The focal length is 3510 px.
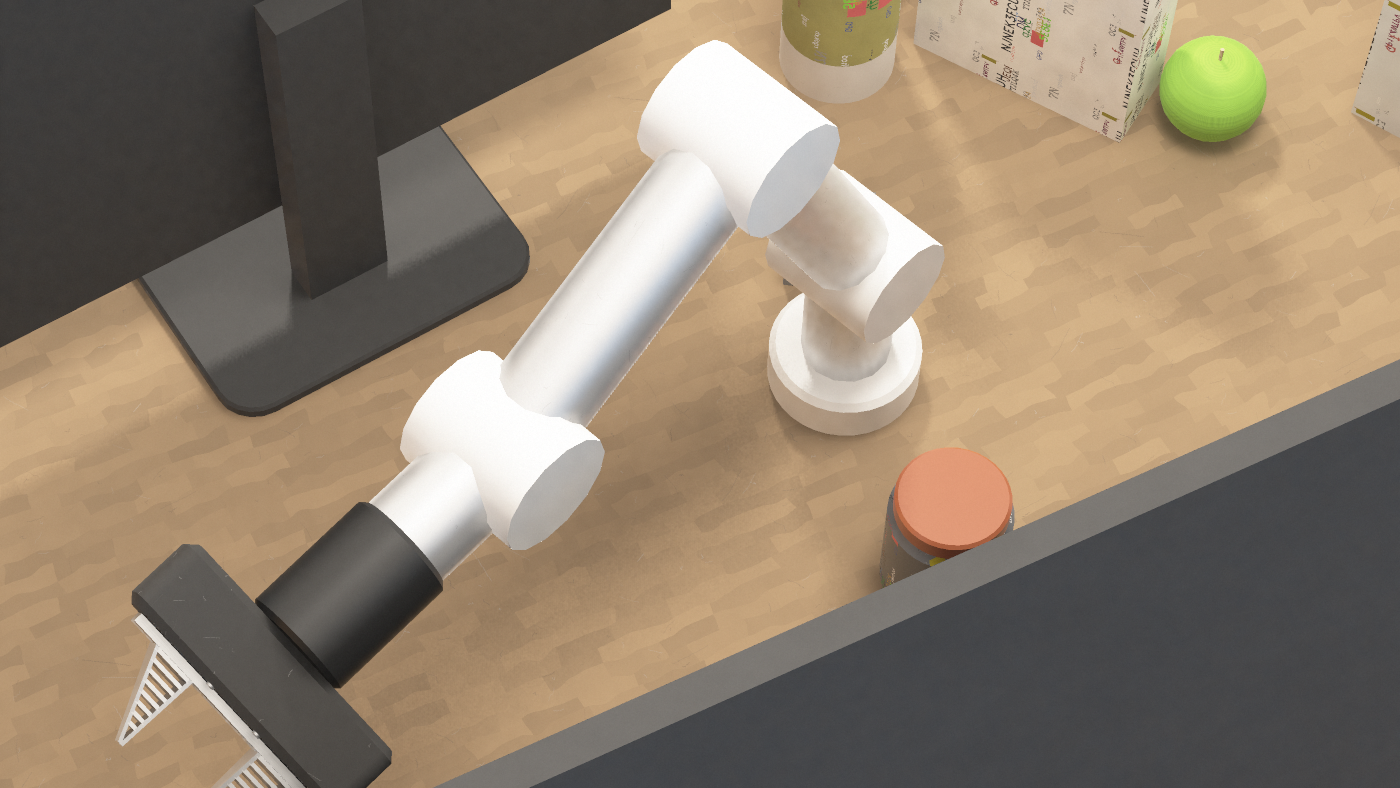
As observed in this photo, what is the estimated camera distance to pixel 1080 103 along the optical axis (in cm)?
226.6

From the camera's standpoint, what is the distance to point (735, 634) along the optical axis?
6.834ft

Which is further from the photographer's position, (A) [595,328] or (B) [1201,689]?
(B) [1201,689]

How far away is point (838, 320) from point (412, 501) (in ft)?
1.23

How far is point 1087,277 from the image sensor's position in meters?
2.22

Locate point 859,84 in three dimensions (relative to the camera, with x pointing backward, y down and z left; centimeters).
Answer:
(-227.5, -20.1, -10.3)

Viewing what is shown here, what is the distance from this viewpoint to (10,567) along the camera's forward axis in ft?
6.88

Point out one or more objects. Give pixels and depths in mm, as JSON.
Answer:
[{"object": "monitor", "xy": [266, 170], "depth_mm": 2102}]

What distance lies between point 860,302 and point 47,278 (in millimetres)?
476

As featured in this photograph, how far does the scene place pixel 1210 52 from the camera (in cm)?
223.9

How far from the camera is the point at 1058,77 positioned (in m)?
2.26

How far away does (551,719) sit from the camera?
205.1 centimetres

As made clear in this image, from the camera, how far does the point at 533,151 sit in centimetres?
226.4

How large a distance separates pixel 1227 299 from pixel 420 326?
0.51 metres

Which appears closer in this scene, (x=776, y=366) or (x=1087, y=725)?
(x=1087, y=725)

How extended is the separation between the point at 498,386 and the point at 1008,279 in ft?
1.71

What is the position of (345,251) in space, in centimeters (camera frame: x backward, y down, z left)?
(-216.9, -8.8, 21.9)

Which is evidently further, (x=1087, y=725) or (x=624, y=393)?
(x=624, y=393)
